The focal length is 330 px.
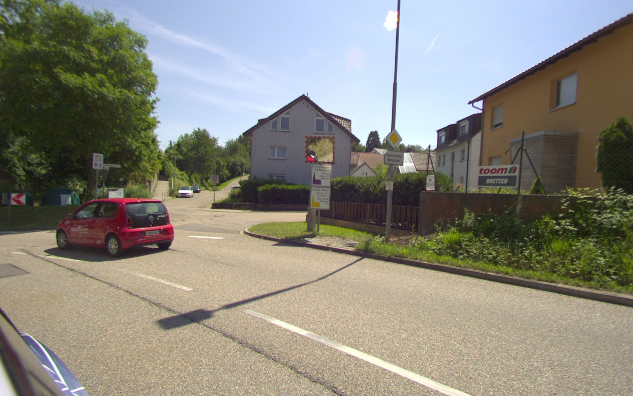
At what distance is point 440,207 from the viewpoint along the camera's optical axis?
8954 mm

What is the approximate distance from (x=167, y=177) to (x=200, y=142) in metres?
14.4

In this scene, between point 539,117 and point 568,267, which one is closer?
point 568,267

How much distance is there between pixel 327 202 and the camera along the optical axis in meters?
11.2

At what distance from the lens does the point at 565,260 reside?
585cm

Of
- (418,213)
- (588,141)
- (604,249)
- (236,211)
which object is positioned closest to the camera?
(604,249)

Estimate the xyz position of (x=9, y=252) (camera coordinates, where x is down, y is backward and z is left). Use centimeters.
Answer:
(153, -934, 857)

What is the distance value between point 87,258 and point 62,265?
0.80 m

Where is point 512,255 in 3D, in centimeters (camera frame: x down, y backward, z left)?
(110, -637, -390)

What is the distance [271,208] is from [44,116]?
53.7 ft

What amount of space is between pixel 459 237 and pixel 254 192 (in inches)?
963

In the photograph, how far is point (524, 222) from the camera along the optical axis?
6778 millimetres

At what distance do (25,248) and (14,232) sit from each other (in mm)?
6426

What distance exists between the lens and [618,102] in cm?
1080

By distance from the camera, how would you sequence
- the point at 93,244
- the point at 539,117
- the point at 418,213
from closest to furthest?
the point at 93,244, the point at 418,213, the point at 539,117

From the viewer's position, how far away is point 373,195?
12.3 m

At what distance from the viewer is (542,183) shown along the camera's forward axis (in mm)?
7222

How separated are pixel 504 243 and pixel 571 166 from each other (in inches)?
322

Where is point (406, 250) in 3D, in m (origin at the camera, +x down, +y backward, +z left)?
(1.13, -7.18, -2.06)

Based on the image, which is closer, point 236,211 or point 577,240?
point 577,240

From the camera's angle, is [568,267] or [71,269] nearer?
[568,267]

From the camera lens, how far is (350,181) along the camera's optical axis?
14012 millimetres

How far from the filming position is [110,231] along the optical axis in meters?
8.29
